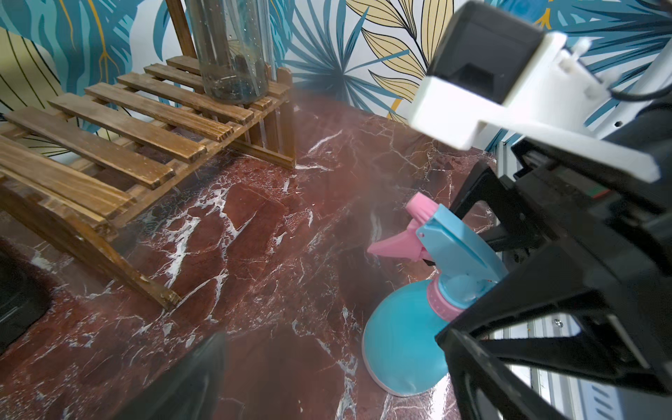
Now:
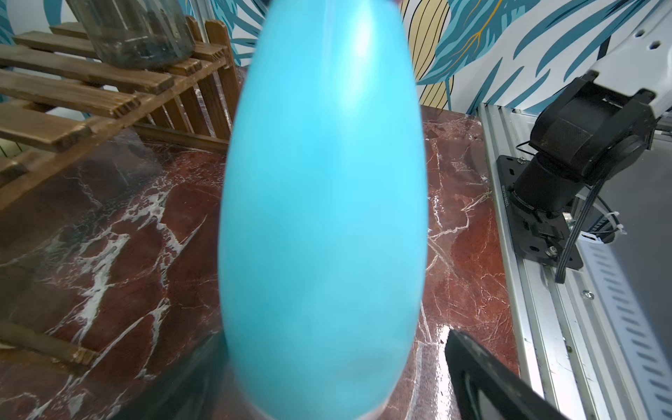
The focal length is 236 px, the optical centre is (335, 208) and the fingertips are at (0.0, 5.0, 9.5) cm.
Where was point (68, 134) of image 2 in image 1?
[196, 153]
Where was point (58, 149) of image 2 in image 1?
[190, 161]
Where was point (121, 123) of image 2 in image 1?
[221, 145]
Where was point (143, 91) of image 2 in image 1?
[234, 121]
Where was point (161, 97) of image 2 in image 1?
[245, 126]
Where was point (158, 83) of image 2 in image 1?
[245, 117]
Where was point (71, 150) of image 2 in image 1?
[195, 162]
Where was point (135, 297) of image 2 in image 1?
[205, 264]
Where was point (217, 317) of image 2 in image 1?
[260, 289]
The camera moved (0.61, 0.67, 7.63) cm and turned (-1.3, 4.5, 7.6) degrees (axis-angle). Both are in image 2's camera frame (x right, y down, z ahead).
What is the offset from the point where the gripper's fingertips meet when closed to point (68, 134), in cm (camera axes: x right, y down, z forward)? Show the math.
Match in image 1: (196, 153)
Lens distortion: small
Without the rotation = (196, 153) rotated by (1.3, -4.5, -7.6) degrees = (162, 166)
Shift in x = 162 - 68 = 94 px
Pixels from centre = 162 - 335 = -173 px
Depth = (focal length × move right - pixels from centre × move ahead) / shift = (236 × 0.61 - (-173) × 7.63) / 94 = (143.96 - (-1319.99)) / 94 = 1463.95 / 94 = 15.6 cm
Right of the camera ≈ -17.8 cm
Down from the camera ≈ -4.6 cm
From the fingertips = (right, down, depth) - fingertips = (-17.8, -4.6, 15.6) - (0.0, 5.0, 9.5) = (-17.8, -9.6, 6.1) cm
Between the fingers? no
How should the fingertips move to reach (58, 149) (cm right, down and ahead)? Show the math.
Match in image 1: (190, 161)
Lens distortion: small
Without the rotation = (190, 161) rotated by (1.3, -4.5, -7.6) degrees = (157, 175)
Shift in x = 157 - 58 = 99 px
Pixels from centre = 157 - 335 = -178 px
Depth = (focal length × move right - pixels from centre × move ahead) / shift = (236 × 0.61 - (-178) × 7.63) / 99 = (143.96 - (-1358.14)) / 99 = 1502.1 / 99 = 15.2 cm
Right of the camera ≈ -18.0 cm
Down from the camera ≈ -3.6 cm
From the fingertips = (right, down, depth) - fingertips = (-18.0, -3.6, 15.2) - (0.0, 5.0, 9.5) = (-18.0, -8.6, 5.7) cm
Between the fingers? no
